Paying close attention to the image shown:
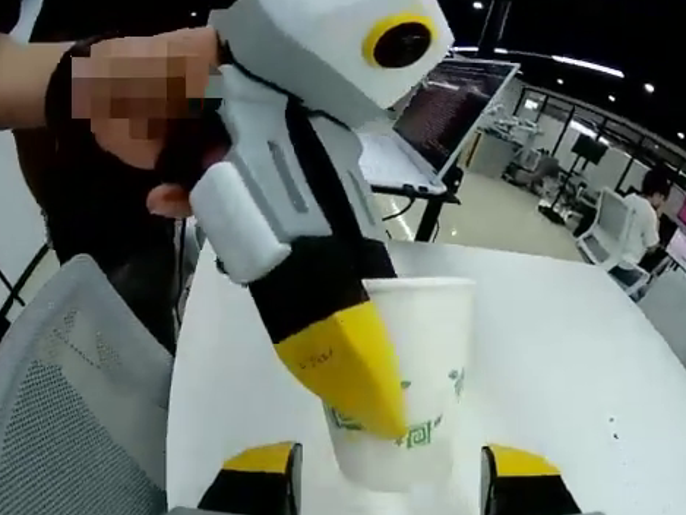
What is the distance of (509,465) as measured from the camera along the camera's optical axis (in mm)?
73

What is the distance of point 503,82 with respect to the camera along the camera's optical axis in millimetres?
357

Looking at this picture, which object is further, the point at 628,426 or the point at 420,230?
the point at 420,230

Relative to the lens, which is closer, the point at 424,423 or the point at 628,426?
the point at 424,423

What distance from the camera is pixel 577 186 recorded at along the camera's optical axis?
12.116ft

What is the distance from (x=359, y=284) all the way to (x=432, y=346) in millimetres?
31

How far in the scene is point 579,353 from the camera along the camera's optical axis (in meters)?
0.433

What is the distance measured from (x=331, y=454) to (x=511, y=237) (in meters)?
2.937

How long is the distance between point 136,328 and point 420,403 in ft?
1.058

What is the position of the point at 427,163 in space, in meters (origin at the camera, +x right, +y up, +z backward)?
(0.137, 0.162, -0.487)

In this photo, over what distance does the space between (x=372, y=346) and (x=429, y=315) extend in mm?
22

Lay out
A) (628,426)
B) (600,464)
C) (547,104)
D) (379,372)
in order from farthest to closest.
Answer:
(547,104) > (628,426) > (600,464) > (379,372)

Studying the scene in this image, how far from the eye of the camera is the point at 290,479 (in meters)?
0.077

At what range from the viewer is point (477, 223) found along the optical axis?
2.753 metres

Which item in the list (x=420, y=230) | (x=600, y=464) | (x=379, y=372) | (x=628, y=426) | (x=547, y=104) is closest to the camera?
(x=379, y=372)

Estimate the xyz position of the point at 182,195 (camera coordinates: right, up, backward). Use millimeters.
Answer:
(-67, 27, -115)

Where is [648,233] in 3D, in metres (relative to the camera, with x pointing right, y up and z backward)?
(1.894, 0.247, -1.222)

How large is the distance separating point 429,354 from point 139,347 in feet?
1.050

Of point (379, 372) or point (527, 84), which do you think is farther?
point (527, 84)

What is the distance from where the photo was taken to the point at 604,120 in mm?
3503

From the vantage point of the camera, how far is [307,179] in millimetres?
118

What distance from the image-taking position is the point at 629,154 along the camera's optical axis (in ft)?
10.535

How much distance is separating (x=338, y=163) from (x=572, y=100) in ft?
20.385
